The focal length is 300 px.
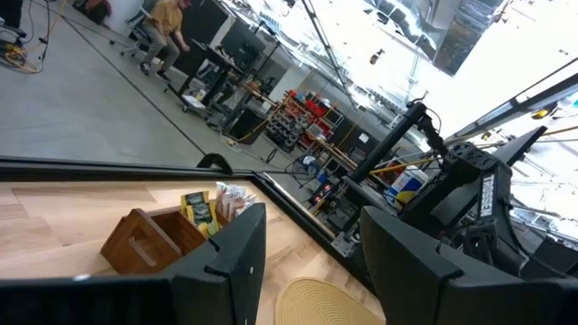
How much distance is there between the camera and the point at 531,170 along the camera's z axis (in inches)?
160.33

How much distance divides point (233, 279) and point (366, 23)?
479.0cm

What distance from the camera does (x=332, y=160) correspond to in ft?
13.954

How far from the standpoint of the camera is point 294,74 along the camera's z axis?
4711mm

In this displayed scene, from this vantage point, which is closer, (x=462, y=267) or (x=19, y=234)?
(x=462, y=267)

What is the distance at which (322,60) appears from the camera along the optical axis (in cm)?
469.8

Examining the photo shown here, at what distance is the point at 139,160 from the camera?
7.120ft

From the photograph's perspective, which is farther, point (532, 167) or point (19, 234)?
point (532, 167)

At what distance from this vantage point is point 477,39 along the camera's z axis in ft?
10.318

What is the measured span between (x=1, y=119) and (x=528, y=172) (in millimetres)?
5552

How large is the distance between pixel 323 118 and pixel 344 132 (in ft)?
1.314

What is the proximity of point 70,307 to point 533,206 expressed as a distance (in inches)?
214.23

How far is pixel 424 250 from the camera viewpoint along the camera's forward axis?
7.0 cm

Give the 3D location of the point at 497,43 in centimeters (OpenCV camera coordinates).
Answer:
(224.8, -128.5, 315.6)

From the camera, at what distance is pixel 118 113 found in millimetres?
2606

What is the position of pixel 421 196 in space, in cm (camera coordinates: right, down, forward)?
(31.8, 8.2, 70.2)

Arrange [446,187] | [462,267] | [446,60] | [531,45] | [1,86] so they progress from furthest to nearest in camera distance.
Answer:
[446,60], [531,45], [1,86], [446,187], [462,267]

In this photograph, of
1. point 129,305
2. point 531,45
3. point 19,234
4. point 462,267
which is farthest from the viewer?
point 531,45

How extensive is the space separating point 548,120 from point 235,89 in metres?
3.867

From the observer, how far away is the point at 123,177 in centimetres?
47.0

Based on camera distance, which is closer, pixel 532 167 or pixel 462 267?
pixel 462 267

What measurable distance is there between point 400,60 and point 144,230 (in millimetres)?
4761

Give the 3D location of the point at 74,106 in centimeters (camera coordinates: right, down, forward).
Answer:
(-163.5, -42.7, 223.5)
